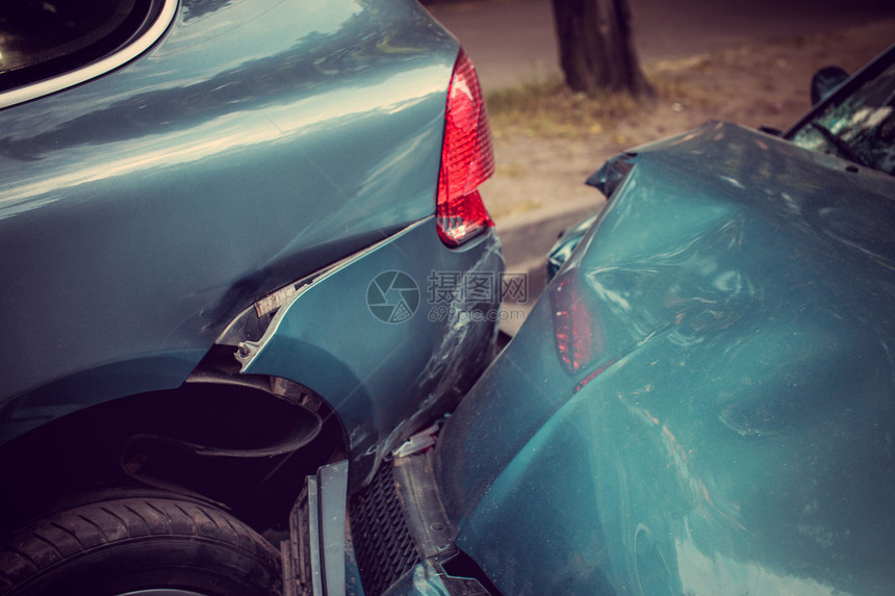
So how far away from us is the car grille at <381, 534> in this picture? [m]
1.69
Find the depth of the taillight lens at <464, 157>. [m]
1.70
What distance is the spot at <332, 380> from the camera at? [m]
1.59
Does the spot at <93, 51> fall at a range of less than 0.6 m from the camera? Write 1 for yes and 0 for no.
0
The spot at <602, 315>: more than 1 m from the lens or not? Write 1 for yes and 0 for no.
1
